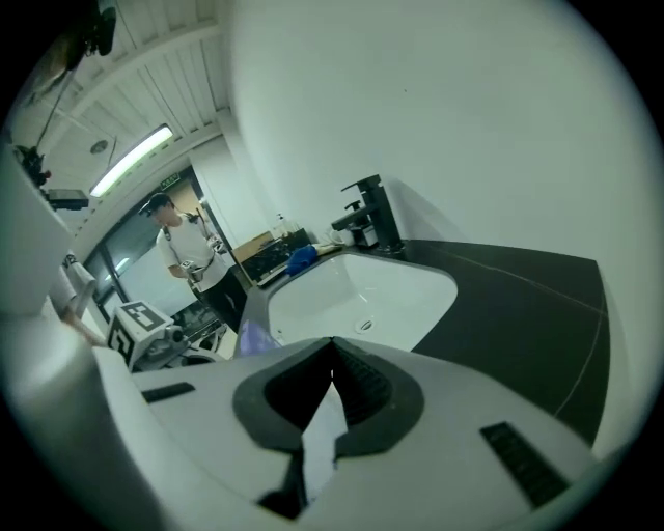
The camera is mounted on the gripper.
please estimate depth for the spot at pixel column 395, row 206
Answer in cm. 36.7
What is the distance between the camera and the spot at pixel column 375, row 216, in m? 0.363
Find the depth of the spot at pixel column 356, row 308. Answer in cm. 46.4
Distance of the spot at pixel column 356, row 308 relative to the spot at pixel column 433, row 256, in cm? 27.0
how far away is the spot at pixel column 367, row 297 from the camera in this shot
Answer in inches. 18.0
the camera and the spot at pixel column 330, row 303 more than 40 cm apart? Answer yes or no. yes
